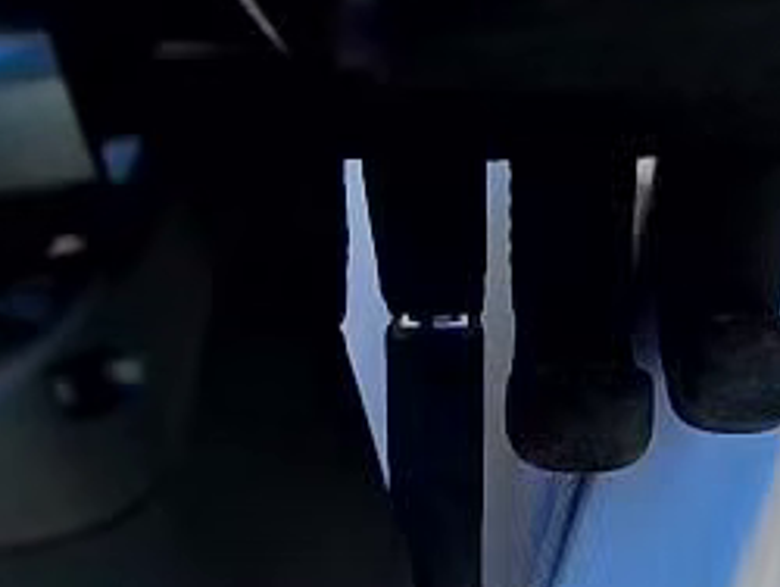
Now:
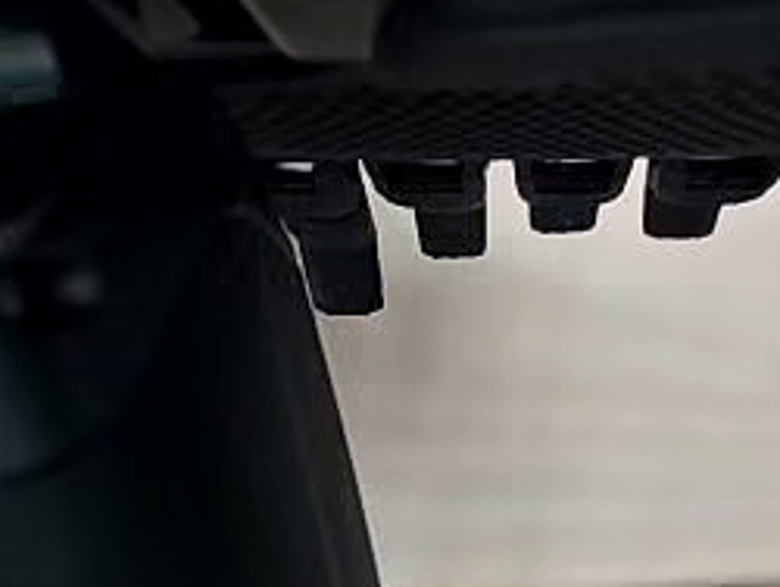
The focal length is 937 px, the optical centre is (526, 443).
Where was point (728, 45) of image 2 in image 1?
on the gripper
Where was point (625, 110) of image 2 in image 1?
on the gripper
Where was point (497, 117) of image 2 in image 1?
on the gripper
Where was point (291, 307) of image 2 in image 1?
on the gripper
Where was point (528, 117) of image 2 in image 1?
on the gripper
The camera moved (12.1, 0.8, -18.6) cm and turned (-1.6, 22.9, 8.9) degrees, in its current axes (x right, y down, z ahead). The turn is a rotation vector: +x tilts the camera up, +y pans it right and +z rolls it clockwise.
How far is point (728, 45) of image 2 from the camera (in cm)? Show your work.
Same point in image 1: it moves with the camera, so can't triangulate
Depth by eye ≈ 5.6 cm
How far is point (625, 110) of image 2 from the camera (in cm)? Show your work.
Same point in image 1: it moves with the camera, so can't triangulate
Depth by eye ≈ 7.0 cm
